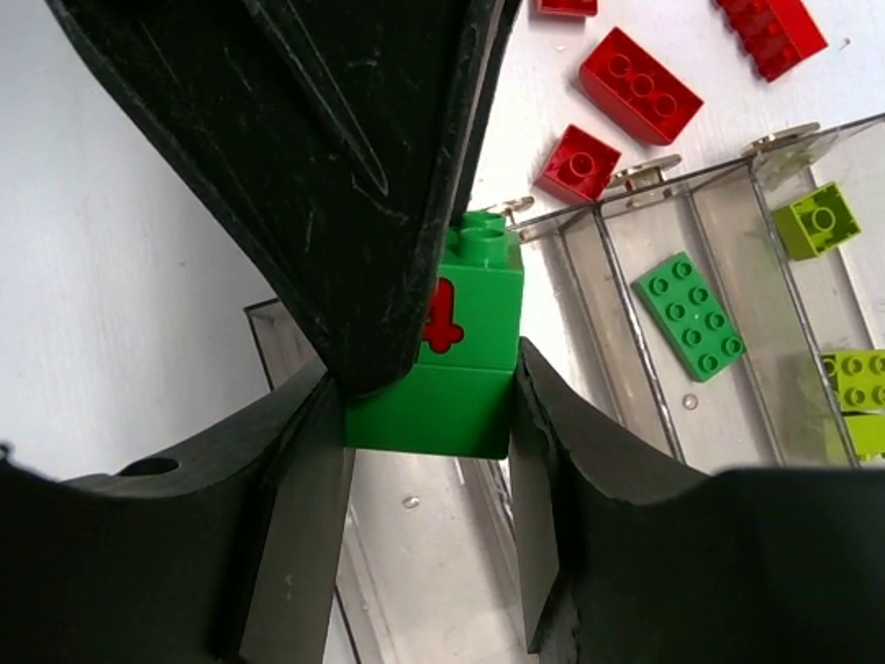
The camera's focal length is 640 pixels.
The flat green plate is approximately 3.4 centimetres in width.
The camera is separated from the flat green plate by 33.9 centimetres.
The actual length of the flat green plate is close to 6.4 centimetres.
